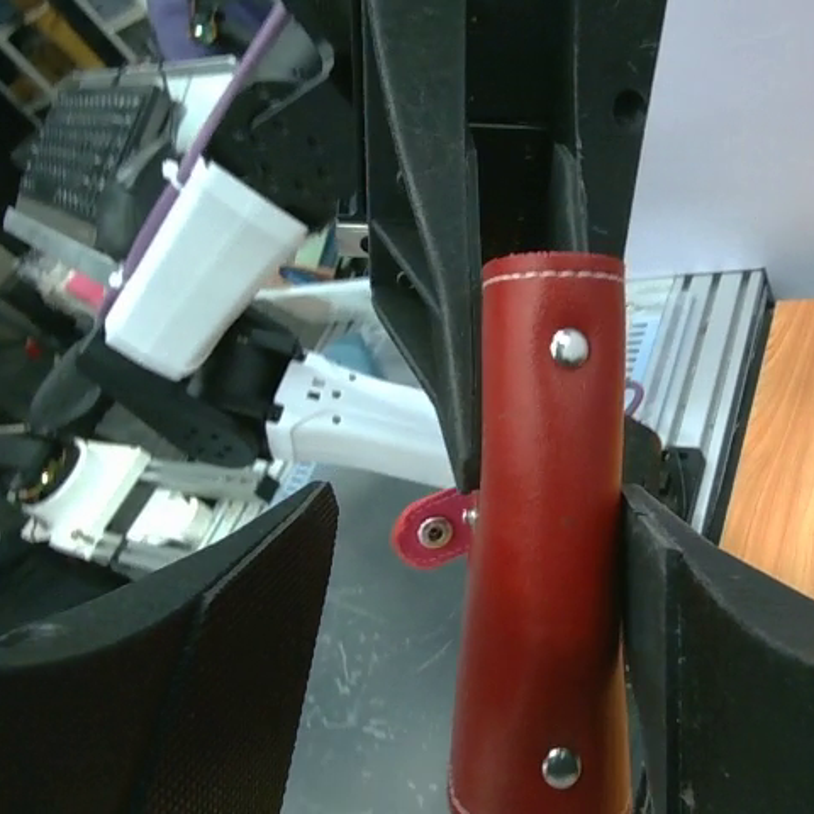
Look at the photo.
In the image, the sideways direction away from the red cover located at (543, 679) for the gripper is left.
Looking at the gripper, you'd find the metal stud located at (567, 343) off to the right in this shot.
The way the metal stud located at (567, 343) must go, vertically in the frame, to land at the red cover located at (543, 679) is down.
